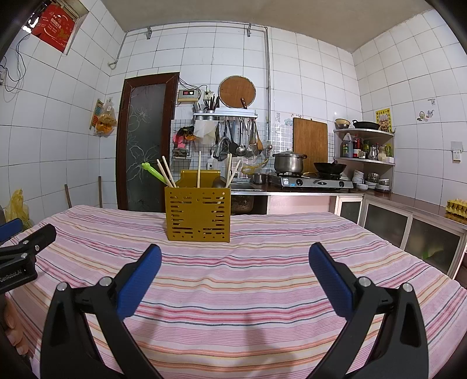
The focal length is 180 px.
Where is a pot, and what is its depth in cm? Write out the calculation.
Position in the image: (287, 161)
Edges: (274, 161), (303, 162)
Size in the image = sqrt((303 - 274)^2 + (162 - 161)^2) = 29 px
Physical size: about 23.0 cm
Distance from the camera = focal length * physical size / size in the image = 180 * 23.0 / 29 = 142.8 cm
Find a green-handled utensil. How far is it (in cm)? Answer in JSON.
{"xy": [146, 166], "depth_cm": 41.1}
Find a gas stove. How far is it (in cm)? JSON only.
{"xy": [291, 182], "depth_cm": 126.0}
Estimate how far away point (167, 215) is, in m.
0.396
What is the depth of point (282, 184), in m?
1.252
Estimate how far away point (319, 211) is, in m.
1.324
